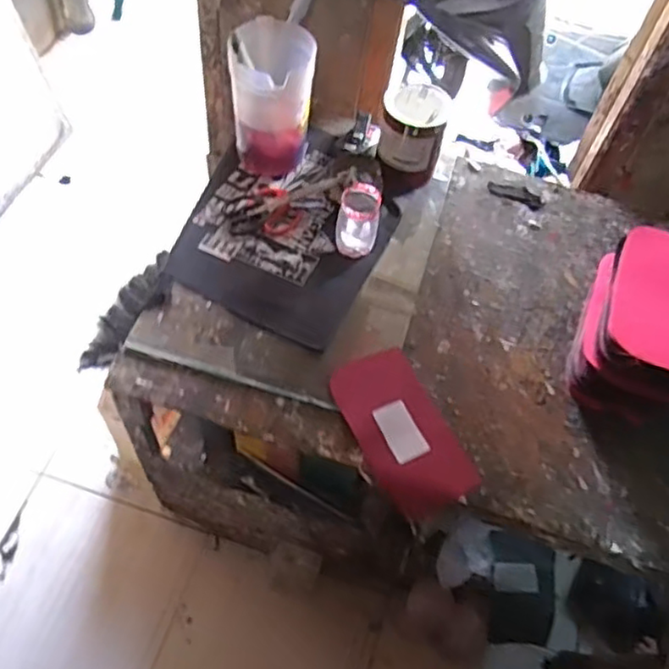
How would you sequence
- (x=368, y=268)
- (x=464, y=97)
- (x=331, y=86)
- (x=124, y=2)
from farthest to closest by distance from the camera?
(x=124, y=2), (x=464, y=97), (x=331, y=86), (x=368, y=268)

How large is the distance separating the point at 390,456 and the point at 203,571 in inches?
27.11

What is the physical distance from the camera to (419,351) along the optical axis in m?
0.979

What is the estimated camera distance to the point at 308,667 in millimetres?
1282

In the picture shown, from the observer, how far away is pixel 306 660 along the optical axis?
1.286m

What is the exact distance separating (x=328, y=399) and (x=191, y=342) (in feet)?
0.705

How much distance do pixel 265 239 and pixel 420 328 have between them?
0.934 feet

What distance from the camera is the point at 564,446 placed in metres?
0.918

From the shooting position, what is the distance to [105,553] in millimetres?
1389

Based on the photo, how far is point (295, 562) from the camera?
124.5 centimetres

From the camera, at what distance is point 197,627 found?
132.5 cm

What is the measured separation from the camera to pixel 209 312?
38.75 inches

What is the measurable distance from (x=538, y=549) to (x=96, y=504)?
91.9 centimetres

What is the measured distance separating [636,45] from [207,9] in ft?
2.450

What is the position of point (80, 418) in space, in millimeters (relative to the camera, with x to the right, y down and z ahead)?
(-598, 198, 1553)

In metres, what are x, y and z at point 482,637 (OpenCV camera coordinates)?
(0.285, 0.583, 1.274)

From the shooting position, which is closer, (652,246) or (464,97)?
(652,246)

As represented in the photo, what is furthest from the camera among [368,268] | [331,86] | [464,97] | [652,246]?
[464,97]

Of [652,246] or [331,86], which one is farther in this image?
[331,86]

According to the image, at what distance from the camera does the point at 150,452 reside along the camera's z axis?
1.107 meters

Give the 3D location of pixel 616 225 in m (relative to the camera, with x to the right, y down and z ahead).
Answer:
(0.488, -0.188, 1.143)

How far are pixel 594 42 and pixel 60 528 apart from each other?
189.8 centimetres
